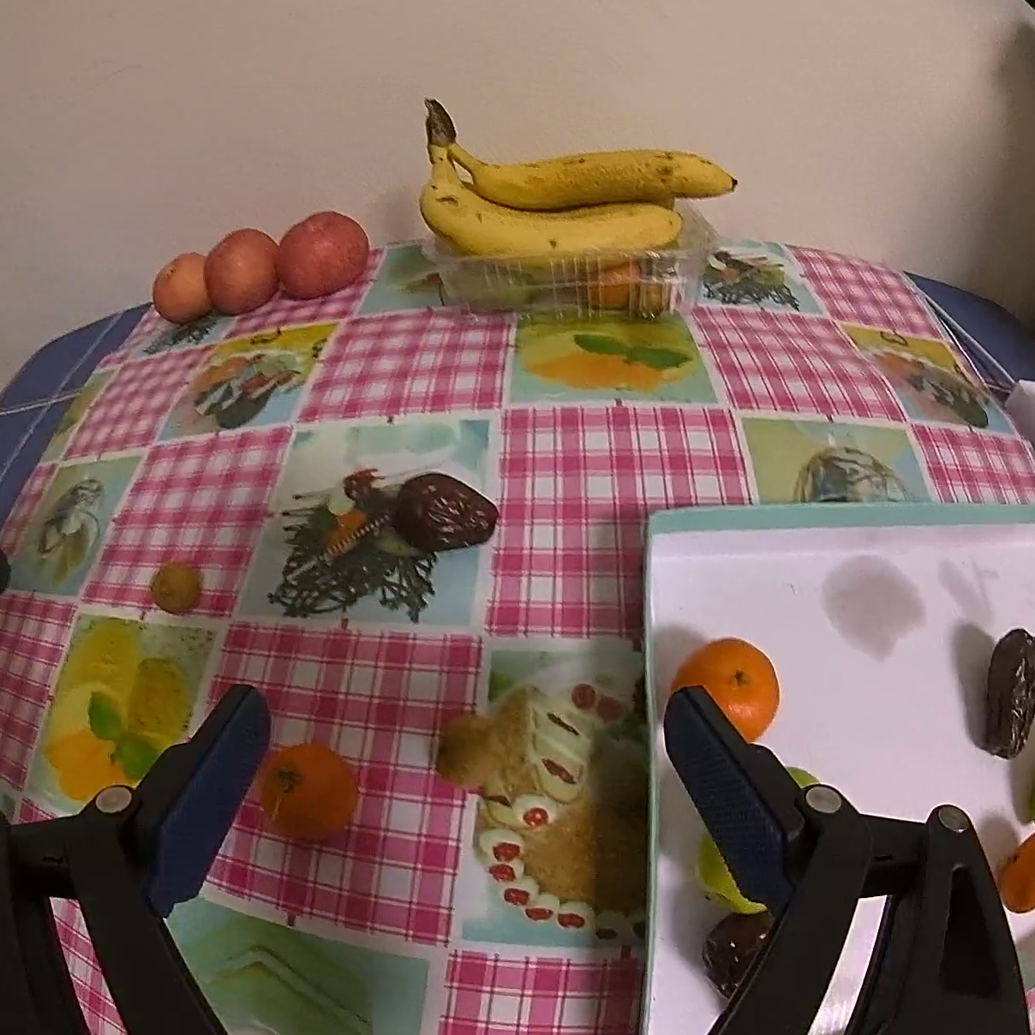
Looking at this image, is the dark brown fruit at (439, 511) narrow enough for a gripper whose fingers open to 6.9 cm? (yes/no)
Yes
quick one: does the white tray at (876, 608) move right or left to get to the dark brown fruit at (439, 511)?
left
